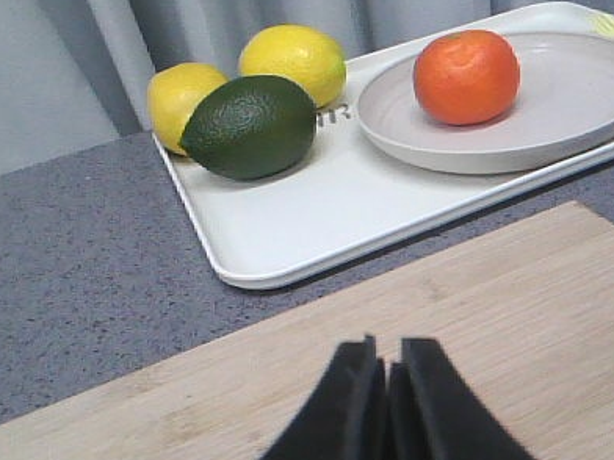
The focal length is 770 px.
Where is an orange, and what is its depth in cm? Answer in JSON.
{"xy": [467, 74], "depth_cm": 48.7}
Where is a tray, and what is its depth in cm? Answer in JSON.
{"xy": [276, 230], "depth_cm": 44.7}
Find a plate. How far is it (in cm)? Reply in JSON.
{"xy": [585, 89], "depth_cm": 54.7}
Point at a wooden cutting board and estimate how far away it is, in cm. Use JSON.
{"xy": [610, 363], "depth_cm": 29.7}
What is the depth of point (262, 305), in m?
0.391
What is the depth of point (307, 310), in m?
0.356
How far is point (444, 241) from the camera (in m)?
0.412
